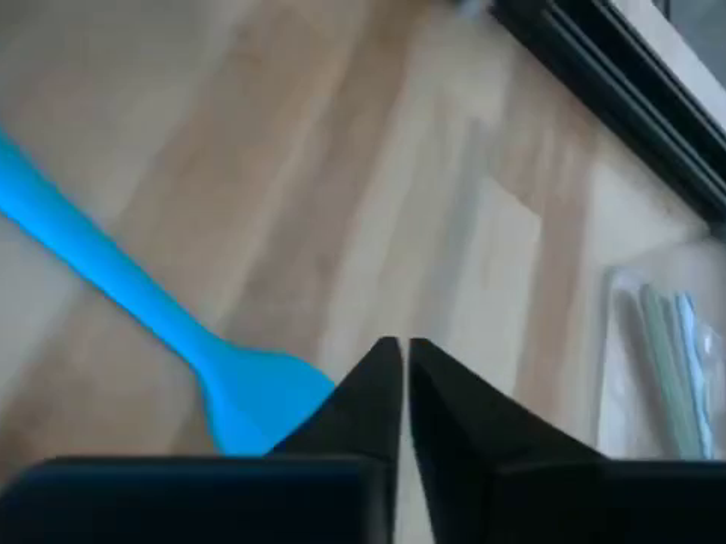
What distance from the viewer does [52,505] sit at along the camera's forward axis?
3.4cm

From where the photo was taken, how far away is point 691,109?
0.366 m

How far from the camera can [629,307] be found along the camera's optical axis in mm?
291

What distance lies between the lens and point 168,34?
174 mm

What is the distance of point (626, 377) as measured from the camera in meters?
0.274

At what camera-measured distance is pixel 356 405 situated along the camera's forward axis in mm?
70

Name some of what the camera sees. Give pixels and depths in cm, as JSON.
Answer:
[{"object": "blade", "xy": [259, 401], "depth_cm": 16.0}]

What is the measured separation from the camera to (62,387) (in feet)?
0.435

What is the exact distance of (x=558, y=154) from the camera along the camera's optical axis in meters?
0.291

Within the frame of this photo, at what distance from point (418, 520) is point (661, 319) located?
0.196 metres

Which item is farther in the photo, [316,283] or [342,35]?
[342,35]

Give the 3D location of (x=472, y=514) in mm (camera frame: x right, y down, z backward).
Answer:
(14, 30, -60)

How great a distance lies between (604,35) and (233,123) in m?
0.270

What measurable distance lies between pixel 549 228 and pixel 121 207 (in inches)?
8.32

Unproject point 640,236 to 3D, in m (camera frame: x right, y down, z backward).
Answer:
(0.181, -0.023, -0.319)

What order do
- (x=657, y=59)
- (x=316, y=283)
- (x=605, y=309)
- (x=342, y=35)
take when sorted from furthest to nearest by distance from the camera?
1. (x=657, y=59)
2. (x=605, y=309)
3. (x=342, y=35)
4. (x=316, y=283)

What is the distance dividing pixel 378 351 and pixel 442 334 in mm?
121

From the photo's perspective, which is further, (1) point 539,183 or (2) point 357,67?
(1) point 539,183
